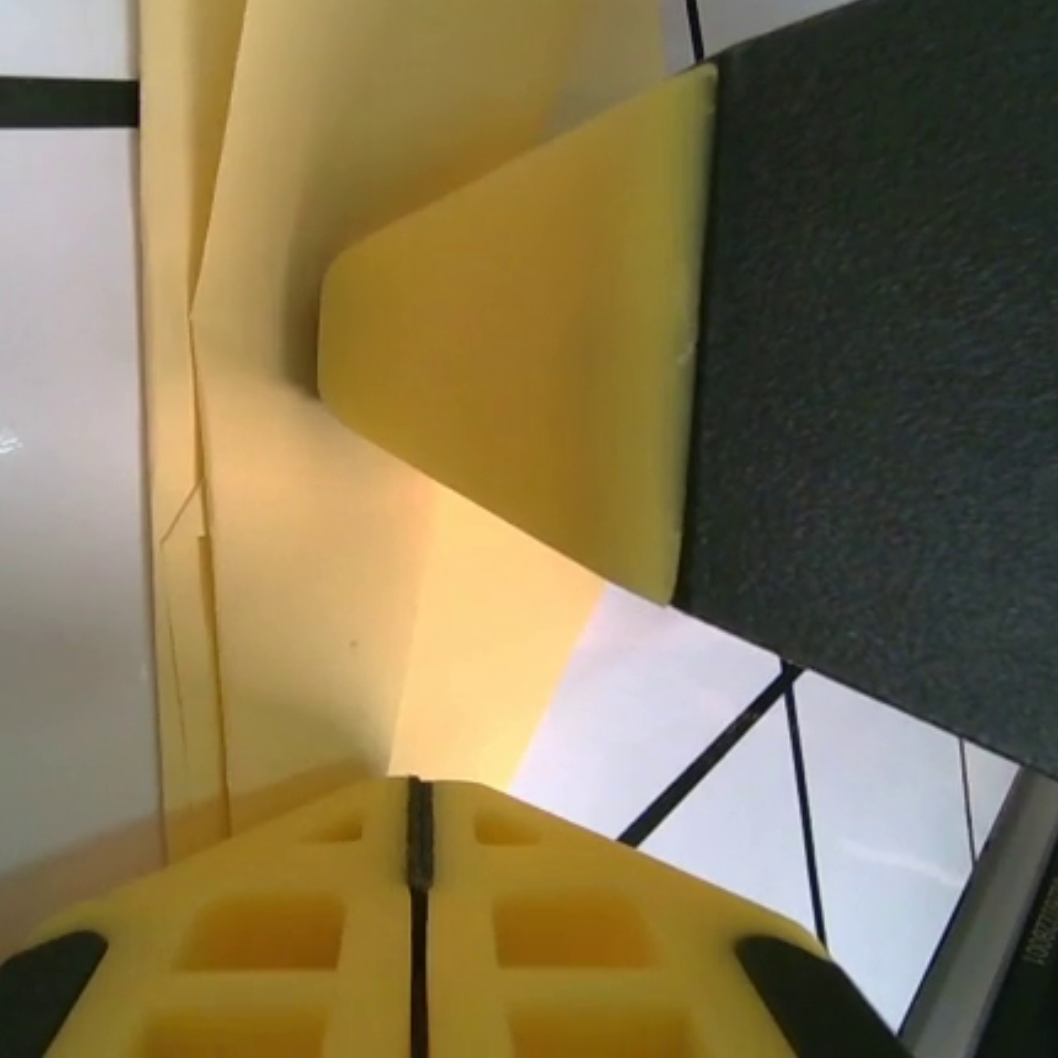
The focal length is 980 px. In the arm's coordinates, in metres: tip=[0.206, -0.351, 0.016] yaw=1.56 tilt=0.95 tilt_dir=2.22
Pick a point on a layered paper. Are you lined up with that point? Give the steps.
Layered paper: pixel (326, 601)
Where the gripper would land if it went straight down: (357, 810)
Error right in the image ≈ -0.005 m
Error up in the image ≈ 0.022 m
Image right, in the arm's axes = (cos(yaw), sin(yaw)) = (cos(1.56), sin(1.56)) = (0.011, 1.000)
Image up, in the arm's axes = (-sin(yaw), cos(yaw)) = (-1.000, 0.011)
Move = error right · image right + error up · image up = -0.005 · (0.011, 1.000) + 0.022 · (-1.000, 0.011) = (-0.022, -0.005) m
Target = tip + move = (0.206, -0.351) + (-0.022, -0.005) = (0.184, -0.356) m
Distance to move = √((-0.022)² + (-0.005)²) = 0.023 m
Lined up (within 0.02 m)? 0.023 ≥ 0.02, so no
